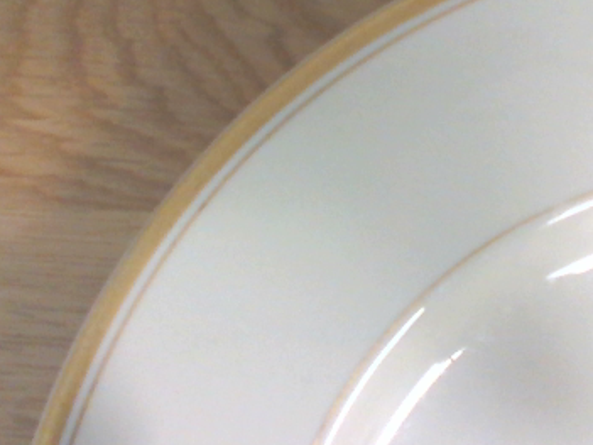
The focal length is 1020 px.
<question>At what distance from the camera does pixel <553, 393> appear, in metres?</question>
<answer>0.173 m.</answer>
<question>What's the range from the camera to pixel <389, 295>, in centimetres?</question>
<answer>16.6 cm.</answer>
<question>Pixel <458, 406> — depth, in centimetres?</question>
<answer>17.4 cm.</answer>
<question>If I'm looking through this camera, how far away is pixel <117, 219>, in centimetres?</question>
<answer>18.0 cm.</answer>
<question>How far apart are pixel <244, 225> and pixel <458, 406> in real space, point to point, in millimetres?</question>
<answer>49 mm.</answer>
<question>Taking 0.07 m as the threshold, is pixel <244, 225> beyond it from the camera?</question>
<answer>Yes.</answer>
